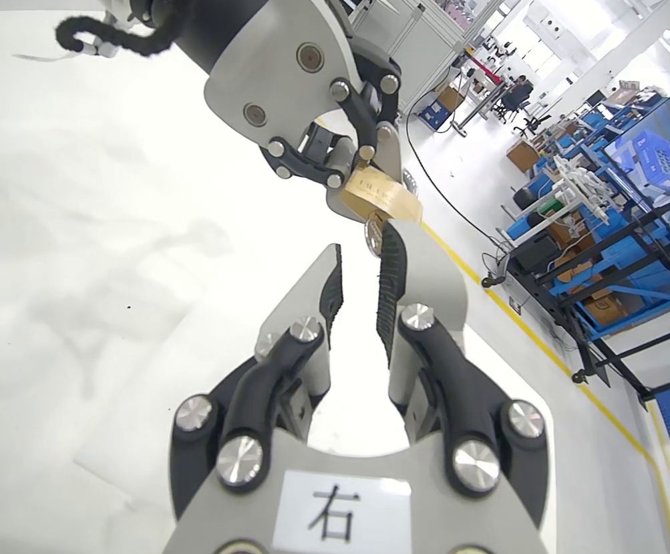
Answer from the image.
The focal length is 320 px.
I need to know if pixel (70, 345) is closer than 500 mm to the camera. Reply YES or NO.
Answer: YES.
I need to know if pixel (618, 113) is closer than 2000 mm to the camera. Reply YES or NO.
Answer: NO.
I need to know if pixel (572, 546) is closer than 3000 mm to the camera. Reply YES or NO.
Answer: YES.
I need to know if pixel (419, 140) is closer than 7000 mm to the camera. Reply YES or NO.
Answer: YES.
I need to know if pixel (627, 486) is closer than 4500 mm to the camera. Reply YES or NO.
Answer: YES.
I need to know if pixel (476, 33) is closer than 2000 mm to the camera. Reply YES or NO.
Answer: NO.
